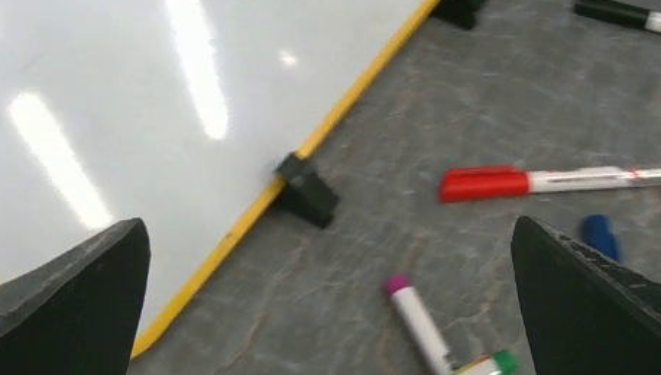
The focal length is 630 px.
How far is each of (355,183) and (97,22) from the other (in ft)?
0.447

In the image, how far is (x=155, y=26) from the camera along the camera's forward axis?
0.811 feet

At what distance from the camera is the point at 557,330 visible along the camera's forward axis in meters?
0.121

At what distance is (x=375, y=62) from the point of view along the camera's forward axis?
31.2cm

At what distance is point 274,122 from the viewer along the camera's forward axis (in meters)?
0.279

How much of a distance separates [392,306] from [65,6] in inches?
6.93

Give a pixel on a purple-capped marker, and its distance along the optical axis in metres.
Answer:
[434, 351], 0.249 metres

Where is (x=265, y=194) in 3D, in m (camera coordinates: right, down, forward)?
(-0.029, 0.003, 0.277)

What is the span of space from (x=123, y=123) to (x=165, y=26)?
0.043 metres

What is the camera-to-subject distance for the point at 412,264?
28.0 cm

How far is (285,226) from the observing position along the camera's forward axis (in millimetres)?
296

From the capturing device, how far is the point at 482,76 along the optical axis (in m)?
0.335

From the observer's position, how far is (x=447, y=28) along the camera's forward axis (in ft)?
1.168

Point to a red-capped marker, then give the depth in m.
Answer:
[585,178], 0.286 m

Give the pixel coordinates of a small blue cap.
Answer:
(600, 236)

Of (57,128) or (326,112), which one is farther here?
(326,112)

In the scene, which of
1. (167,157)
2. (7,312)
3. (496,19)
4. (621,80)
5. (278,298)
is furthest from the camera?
(496,19)

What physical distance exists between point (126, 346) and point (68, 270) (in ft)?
0.093

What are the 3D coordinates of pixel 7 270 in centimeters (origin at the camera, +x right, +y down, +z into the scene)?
(-11.5, 2.9, 22.6)

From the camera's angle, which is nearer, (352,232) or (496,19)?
(352,232)
